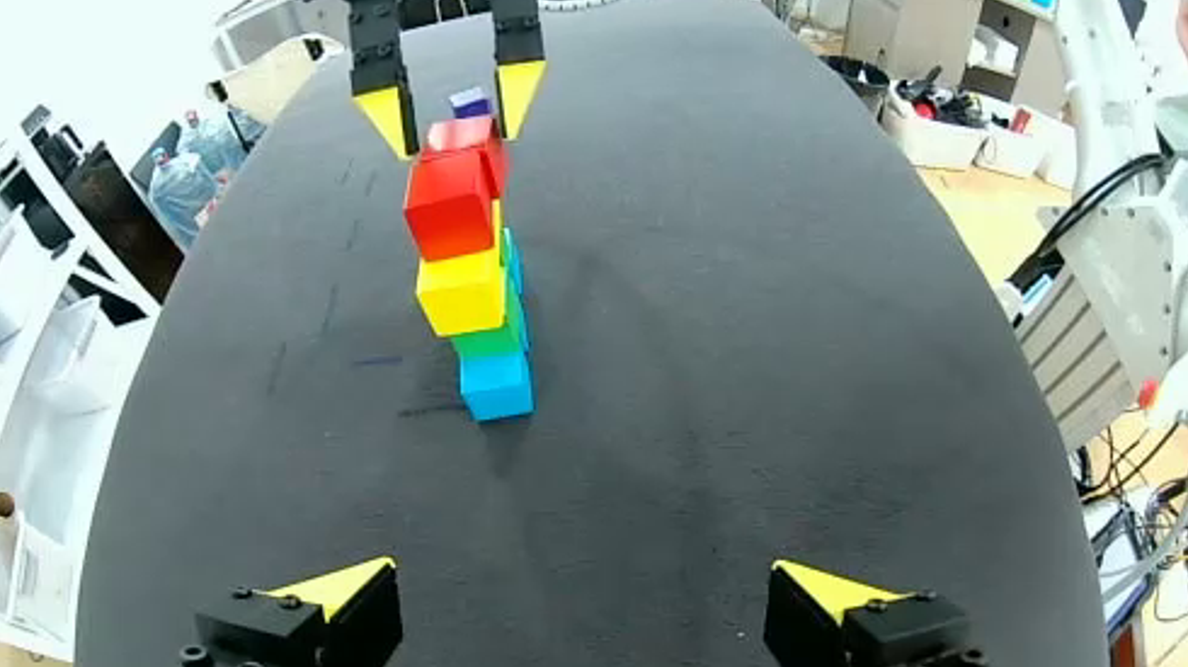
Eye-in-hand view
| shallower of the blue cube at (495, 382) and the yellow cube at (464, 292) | yellow cube |
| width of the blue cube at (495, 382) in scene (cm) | 3.4 |
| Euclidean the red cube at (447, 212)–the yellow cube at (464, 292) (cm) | 3.3 |
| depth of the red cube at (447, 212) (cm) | 18.3 |
